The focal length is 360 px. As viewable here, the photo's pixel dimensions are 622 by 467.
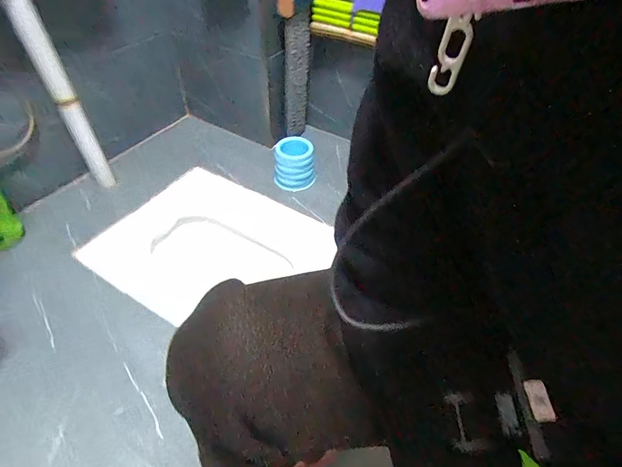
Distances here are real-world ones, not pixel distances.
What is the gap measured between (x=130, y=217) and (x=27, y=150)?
0.909 ft

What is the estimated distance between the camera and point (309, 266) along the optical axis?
3.779 feet

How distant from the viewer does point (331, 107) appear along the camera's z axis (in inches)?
46.95

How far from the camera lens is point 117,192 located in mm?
1121

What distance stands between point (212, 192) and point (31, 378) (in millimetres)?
615

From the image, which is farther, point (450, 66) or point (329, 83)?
point (329, 83)

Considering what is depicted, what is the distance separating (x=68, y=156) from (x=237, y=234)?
1.628 ft

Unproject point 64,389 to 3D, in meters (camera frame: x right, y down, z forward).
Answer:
(-0.467, 0.294, 0.681)

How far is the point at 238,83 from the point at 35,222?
681 millimetres

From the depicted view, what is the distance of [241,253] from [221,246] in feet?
0.208

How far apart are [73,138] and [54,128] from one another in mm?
52

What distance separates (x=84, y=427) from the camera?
628 millimetres

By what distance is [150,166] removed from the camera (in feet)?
3.918

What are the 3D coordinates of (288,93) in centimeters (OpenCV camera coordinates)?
(-7.1, -43.2, 111.2)

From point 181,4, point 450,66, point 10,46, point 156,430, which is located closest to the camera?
point 450,66

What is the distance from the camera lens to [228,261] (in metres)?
1.099

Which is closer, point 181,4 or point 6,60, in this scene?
point 6,60

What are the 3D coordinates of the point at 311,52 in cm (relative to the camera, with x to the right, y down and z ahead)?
(0.1, -53.1, 105.7)

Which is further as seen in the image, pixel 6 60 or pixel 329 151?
pixel 329 151

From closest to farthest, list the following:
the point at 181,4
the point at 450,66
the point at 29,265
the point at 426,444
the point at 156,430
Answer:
the point at 450,66, the point at 426,444, the point at 156,430, the point at 29,265, the point at 181,4

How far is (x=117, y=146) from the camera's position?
3.676 feet

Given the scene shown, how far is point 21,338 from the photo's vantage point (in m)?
0.748

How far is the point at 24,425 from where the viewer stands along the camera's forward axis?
2.111ft
